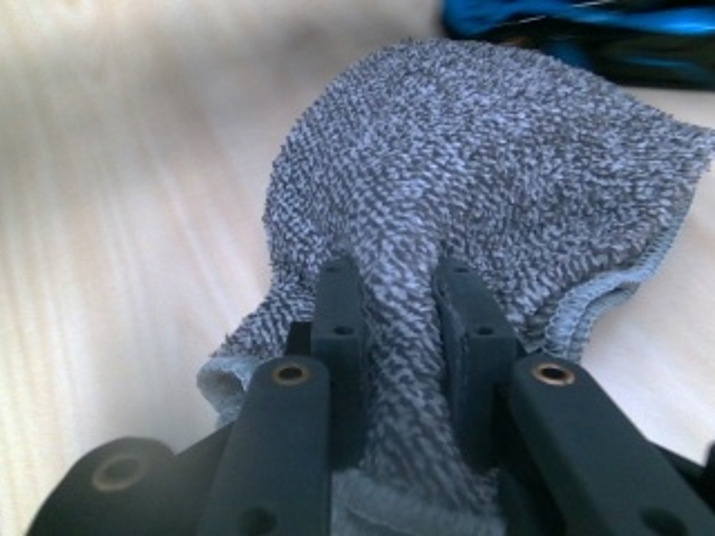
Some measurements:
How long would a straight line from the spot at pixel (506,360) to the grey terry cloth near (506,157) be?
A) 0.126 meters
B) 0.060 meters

B)

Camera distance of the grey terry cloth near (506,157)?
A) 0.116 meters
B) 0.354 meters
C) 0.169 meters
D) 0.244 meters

A)

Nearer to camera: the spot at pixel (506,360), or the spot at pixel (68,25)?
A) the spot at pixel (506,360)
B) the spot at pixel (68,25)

A)

